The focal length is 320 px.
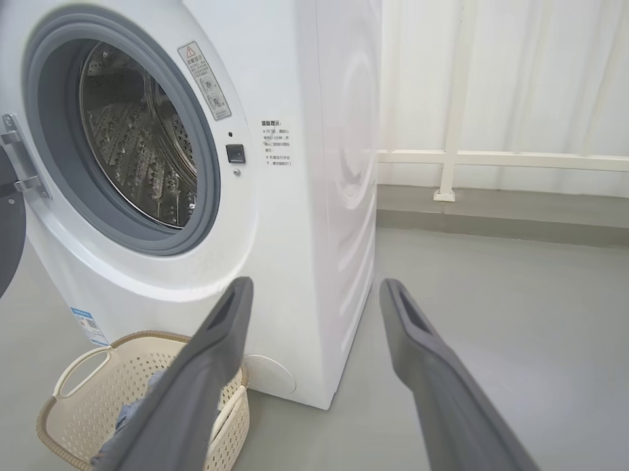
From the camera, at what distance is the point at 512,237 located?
3.542 feet

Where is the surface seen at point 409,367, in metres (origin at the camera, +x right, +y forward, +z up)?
(0.025, 0.082, -0.035)

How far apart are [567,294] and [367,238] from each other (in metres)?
0.55

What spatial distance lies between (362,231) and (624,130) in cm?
97.0

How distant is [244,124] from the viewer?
36.7cm

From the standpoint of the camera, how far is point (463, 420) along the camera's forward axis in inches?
2.41

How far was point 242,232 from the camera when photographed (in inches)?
17.21

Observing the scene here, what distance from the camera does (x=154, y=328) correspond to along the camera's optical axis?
0.60 metres

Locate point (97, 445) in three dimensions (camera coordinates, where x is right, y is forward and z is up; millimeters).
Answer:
(-372, 502, -359)

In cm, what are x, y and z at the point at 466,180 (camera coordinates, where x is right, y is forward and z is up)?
(59.6, 129.7, 21.7)

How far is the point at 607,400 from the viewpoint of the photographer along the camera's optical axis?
54.9cm

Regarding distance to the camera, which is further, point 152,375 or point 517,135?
point 517,135

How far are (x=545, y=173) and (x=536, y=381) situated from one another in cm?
90.4

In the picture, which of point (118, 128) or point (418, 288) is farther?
point (418, 288)

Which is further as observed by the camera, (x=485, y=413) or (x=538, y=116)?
(x=538, y=116)

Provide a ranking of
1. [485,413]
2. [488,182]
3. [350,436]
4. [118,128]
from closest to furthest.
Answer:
[485,413], [350,436], [118,128], [488,182]

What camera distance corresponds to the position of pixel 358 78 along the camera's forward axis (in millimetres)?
493

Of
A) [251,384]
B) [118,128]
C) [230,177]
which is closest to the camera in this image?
[230,177]

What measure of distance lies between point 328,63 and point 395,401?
56.0 cm

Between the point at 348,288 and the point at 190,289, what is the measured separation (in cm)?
28.1

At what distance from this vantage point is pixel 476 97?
1.11m

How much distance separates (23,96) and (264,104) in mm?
408

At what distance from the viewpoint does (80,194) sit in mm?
533
